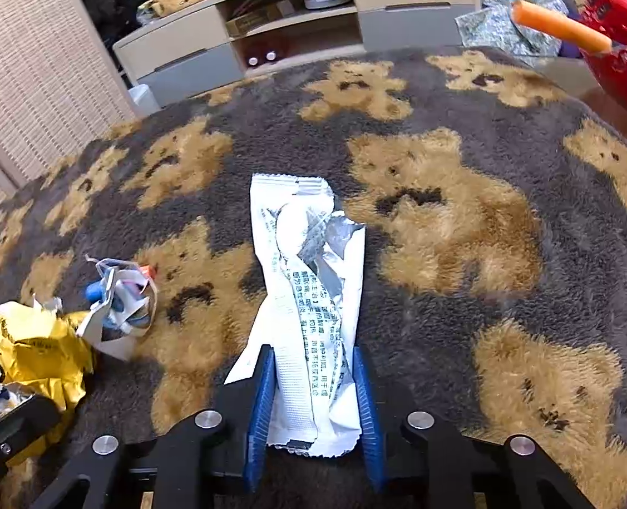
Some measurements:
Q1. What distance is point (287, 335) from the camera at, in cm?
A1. I'd estimate 11.7 centimeters.

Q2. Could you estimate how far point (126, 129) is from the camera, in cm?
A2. Estimated at 36.7 centimeters.

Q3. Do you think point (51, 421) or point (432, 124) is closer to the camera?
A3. Point (51, 421), by the look of it.

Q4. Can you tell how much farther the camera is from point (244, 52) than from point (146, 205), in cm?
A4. It's 101.4 centimeters deeper.

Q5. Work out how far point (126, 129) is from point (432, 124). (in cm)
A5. About 35.8 centimeters apart.

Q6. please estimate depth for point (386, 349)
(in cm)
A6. I'd say 12.7 centimeters.

